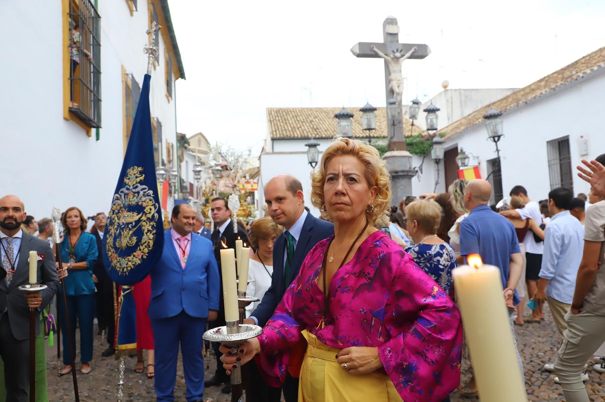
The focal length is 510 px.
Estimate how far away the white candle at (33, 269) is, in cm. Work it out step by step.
Endpoints: (33, 250), (32, 284)
True size ≈ 26.5 cm
Size in pixels = sqrt((33 - 32)^2 + (284 - 250)^2) = 34 px
Distance from the camera = focal length * true size / size in pixels = 510 * 26.5 / 34 = 397.5 cm
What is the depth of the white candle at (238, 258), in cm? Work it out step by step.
Endpoints: (238, 236), (240, 272)
True size ≈ 17.3 cm
Size in pixels = sqrt((240 - 238)^2 + (272 - 236)^2) = 36 px
Distance from the camera = focal length * true size / size in pixels = 510 * 17.3 / 36 = 245.1 cm
